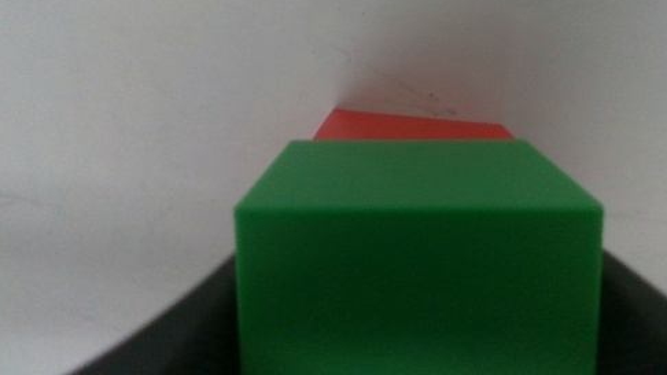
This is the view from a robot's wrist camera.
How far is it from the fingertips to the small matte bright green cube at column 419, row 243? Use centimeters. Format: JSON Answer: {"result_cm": 3.6}
